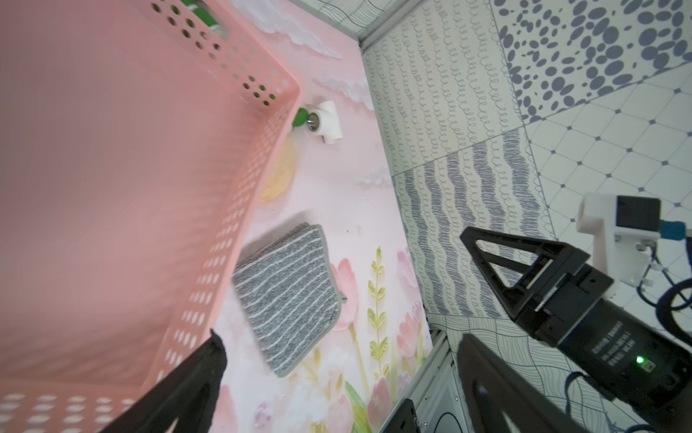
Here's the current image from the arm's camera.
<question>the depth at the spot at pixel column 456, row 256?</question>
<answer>I'd say 563 millimetres.</answer>
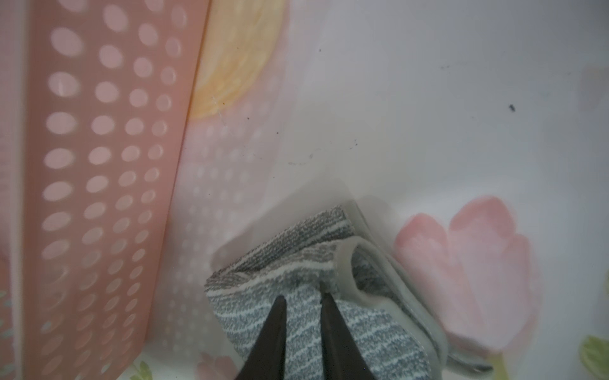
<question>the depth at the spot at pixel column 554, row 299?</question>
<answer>I'd say 126 millimetres.</answer>
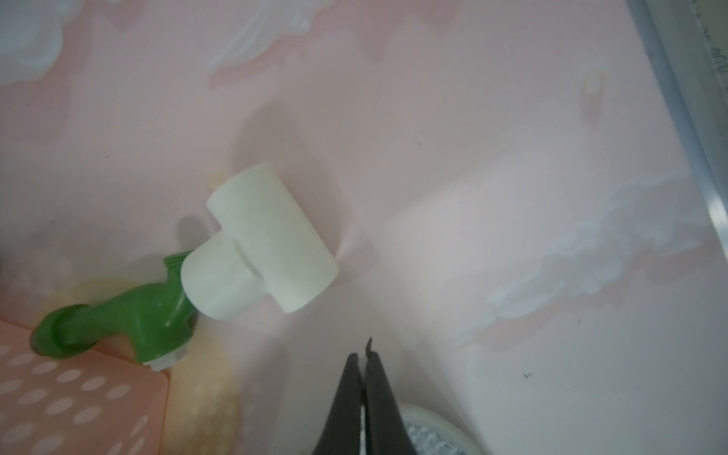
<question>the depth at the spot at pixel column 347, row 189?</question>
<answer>I'd say 144 millimetres.</answer>
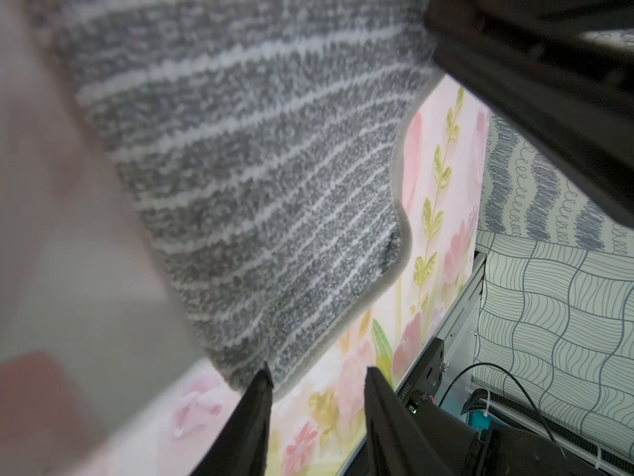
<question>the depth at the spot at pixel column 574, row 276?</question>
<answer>I'd say 379 millimetres.</answer>
